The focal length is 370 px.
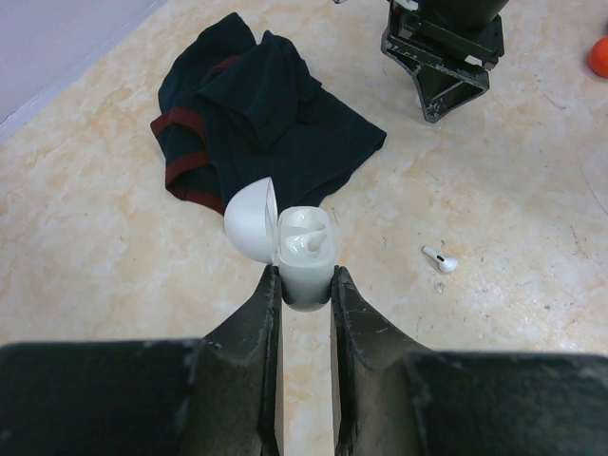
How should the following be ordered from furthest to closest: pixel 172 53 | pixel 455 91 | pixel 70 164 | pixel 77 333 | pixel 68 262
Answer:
1. pixel 172 53
2. pixel 70 164
3. pixel 68 262
4. pixel 77 333
5. pixel 455 91

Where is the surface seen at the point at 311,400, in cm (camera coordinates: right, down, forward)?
(0.2, 14.9, 32.0)

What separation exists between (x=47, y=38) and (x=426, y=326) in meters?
0.571

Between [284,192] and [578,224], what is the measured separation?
0.272 metres

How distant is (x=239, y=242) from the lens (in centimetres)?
13.1

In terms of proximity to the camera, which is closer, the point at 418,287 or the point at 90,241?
the point at 418,287

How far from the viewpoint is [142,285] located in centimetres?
38.2

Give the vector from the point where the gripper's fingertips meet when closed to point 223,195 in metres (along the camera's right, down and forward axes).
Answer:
(-0.083, -0.051, 0.207)

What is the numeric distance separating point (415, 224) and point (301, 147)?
13.3 centimetres

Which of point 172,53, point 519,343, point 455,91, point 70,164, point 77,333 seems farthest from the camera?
point 172,53

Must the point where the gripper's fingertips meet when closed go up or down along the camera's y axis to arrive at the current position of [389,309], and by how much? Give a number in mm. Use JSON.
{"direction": "down", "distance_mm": 54}

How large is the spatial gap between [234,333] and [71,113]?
0.532 m

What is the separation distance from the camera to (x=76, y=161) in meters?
0.457

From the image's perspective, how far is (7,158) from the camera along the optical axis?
1.562 feet

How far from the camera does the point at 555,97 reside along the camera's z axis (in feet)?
1.266

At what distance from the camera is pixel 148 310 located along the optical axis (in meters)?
0.372

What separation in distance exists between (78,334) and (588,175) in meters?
0.529

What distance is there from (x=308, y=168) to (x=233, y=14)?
20.0 centimetres

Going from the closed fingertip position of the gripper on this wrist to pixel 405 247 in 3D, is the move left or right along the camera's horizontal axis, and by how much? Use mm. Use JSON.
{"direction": "right", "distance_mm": 91}

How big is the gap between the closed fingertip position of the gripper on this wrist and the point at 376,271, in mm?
212

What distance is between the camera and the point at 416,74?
0.322 metres

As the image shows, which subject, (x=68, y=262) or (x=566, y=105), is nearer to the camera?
(x=566, y=105)

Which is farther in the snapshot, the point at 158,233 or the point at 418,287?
the point at 158,233

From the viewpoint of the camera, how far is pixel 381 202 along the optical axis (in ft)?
1.228

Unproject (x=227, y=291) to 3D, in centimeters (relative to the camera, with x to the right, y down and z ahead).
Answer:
(-8.0, 6.2, 36.6)

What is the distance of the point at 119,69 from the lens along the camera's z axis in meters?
0.502

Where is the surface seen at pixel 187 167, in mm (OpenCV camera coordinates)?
(-127, -64, 387)
